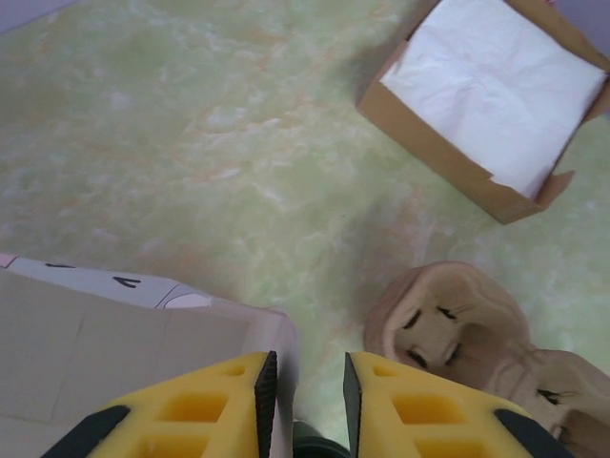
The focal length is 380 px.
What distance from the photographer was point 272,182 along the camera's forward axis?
371 mm

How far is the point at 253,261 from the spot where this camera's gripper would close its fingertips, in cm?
26.1

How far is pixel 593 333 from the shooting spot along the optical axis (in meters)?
0.390

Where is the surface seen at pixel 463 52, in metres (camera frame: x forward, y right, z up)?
(0.399, 0.171, 0.189)

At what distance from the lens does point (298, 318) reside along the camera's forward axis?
13.66 inches

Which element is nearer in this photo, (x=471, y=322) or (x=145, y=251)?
(x=471, y=322)

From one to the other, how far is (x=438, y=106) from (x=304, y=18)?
0.593 ft

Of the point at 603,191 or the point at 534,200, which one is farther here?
the point at 603,191

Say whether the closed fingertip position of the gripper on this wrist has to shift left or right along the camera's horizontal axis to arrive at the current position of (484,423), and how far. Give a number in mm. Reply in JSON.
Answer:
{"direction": "right", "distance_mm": 27}

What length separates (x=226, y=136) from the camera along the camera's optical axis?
374 millimetres

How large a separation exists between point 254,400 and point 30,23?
461mm

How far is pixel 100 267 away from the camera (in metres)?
0.330

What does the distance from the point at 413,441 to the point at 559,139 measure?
1.472 ft

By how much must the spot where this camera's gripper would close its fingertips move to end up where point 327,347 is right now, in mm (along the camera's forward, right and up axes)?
(250, 20, -80)

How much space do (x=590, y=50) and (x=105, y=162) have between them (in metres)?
0.525

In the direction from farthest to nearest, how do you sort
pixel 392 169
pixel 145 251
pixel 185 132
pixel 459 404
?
pixel 392 169
pixel 185 132
pixel 145 251
pixel 459 404

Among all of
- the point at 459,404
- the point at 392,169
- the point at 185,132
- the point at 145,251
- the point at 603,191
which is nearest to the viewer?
the point at 459,404

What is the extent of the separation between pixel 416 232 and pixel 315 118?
15.8 centimetres

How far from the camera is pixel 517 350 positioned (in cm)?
28.4

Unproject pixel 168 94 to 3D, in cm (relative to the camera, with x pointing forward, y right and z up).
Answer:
(37.4, -13.7, 13.4)

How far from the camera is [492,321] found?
300 mm

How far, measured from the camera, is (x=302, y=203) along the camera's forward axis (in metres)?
0.371

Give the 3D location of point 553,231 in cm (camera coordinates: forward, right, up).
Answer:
(40.9, 27.4, -0.3)

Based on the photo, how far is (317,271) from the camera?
1.179ft

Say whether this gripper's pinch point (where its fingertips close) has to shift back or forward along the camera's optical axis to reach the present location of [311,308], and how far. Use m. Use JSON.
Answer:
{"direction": "forward", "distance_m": 0.256}

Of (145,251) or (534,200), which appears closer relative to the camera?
(145,251)

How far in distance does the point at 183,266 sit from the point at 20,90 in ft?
0.754
